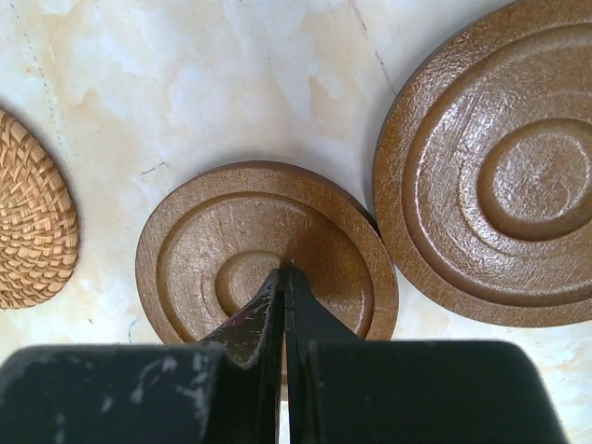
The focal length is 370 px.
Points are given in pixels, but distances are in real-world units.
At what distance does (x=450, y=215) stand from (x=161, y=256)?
0.373ft

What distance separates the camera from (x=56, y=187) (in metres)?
0.152

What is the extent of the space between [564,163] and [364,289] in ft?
0.260

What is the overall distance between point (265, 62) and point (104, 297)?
133 millimetres

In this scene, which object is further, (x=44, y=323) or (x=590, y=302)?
(x=44, y=323)

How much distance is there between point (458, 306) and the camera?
13.5cm

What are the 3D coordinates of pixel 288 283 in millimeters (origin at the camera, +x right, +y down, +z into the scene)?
(-3, 21, 125)

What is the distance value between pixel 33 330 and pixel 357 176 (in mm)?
188

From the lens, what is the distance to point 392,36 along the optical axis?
0.383ft

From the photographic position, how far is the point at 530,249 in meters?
0.126

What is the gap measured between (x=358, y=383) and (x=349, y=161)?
0.108m

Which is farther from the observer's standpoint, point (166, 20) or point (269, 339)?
point (166, 20)

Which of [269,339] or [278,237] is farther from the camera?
[278,237]

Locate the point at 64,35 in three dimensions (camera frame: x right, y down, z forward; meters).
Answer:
(-0.085, -0.068, 0.133)

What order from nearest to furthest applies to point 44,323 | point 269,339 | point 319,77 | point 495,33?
point 269,339, point 495,33, point 319,77, point 44,323

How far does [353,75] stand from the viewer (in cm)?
12.3

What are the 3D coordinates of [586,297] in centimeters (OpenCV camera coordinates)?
(10.2, 2.6, 12.7)

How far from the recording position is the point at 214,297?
6.12 inches

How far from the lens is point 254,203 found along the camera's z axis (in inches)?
5.34

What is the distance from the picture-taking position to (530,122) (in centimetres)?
11.2

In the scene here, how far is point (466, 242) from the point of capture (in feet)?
0.420

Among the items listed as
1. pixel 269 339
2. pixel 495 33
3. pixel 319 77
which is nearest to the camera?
pixel 269 339

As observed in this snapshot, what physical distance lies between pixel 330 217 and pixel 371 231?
0.015 metres
